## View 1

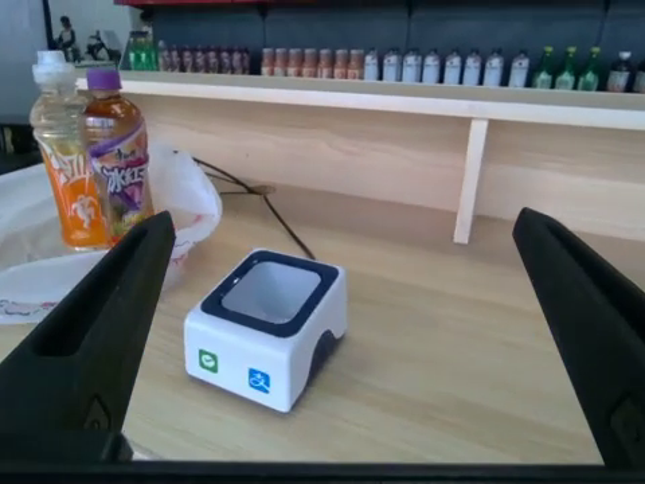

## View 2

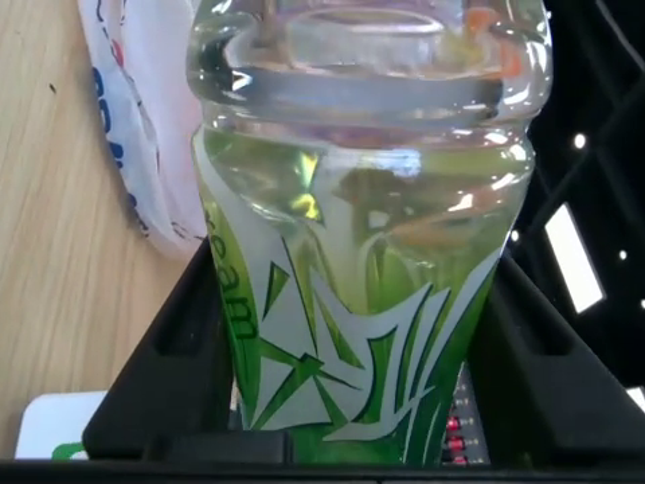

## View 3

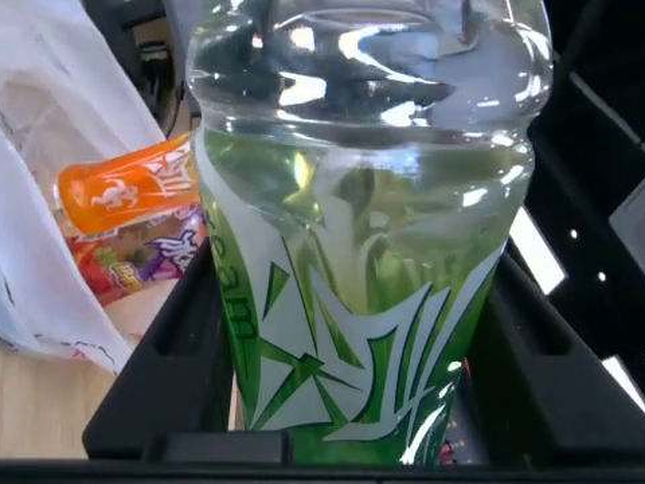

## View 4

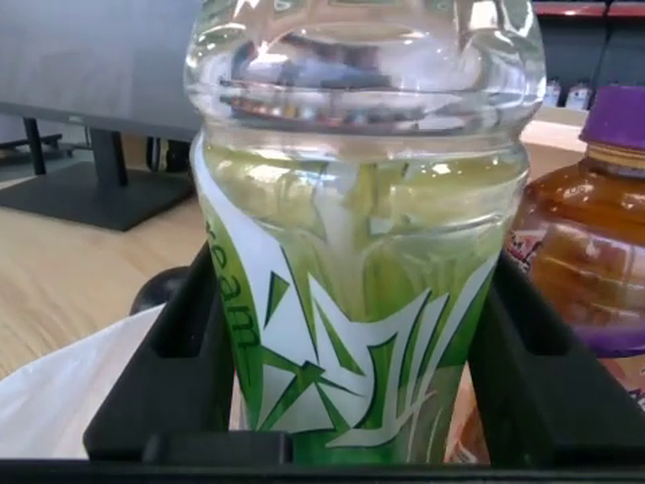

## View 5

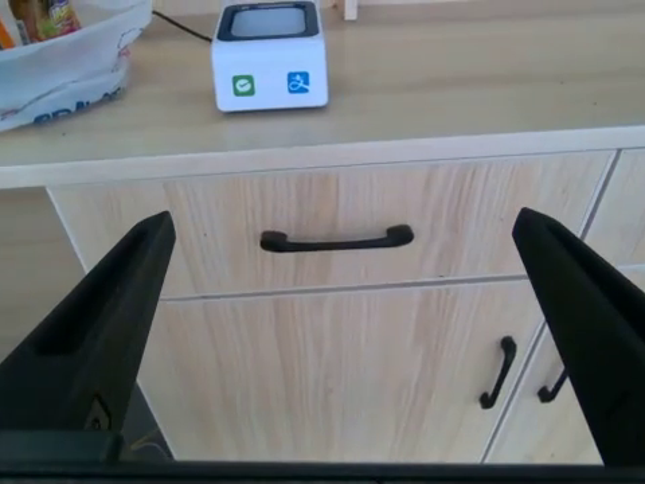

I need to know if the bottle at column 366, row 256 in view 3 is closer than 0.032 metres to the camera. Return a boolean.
False
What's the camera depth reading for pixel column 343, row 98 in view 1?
Its depth is about 0.554 metres.
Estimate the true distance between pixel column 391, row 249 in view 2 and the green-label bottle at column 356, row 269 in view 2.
Around 0.007 metres.
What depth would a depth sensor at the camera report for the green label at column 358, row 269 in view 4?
Maybe 0.072 metres.
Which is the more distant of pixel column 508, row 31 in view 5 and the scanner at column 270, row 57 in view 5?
Probably pixel column 508, row 31 in view 5.
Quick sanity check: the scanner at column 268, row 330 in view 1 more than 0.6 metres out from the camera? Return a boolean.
False
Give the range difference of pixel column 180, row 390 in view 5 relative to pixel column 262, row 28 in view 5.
Approximately 0.140 metres.
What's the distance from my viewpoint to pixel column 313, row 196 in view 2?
Looks like 0.071 metres.
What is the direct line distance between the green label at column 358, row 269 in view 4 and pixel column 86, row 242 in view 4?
Looks like 0.506 metres.
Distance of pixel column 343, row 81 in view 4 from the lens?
Maybe 0.066 metres.
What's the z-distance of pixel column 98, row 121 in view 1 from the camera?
I'd say 0.420 metres.
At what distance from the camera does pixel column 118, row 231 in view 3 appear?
Close to 0.351 metres.
